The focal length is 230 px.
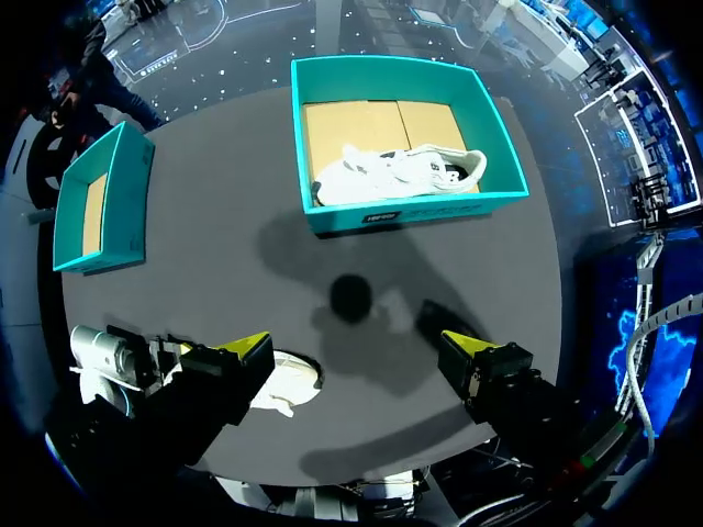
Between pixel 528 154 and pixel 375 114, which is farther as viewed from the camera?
pixel 528 154

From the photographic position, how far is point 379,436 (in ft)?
1.25

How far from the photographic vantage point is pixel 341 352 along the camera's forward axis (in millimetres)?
396

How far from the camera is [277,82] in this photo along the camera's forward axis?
0.42 metres

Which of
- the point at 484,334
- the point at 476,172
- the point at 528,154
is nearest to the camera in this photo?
the point at 476,172

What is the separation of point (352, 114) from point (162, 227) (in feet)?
1.58

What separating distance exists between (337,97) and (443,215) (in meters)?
0.33

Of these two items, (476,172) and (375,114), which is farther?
(375,114)

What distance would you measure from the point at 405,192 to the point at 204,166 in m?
0.41

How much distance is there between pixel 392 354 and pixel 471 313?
18.3 cm

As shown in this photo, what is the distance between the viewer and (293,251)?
0.40 metres

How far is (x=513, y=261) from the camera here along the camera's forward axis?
0.45 meters

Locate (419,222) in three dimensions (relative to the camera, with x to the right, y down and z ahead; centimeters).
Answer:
(12.0, -5.9, 43.3)

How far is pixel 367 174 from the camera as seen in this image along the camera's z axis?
0.34 m

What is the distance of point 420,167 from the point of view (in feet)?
1.09

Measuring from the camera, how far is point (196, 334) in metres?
0.37

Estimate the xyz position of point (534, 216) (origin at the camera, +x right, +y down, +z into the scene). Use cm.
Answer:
(46.4, -9.5, 47.3)

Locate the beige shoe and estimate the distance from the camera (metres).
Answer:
(291,384), 0.321 metres
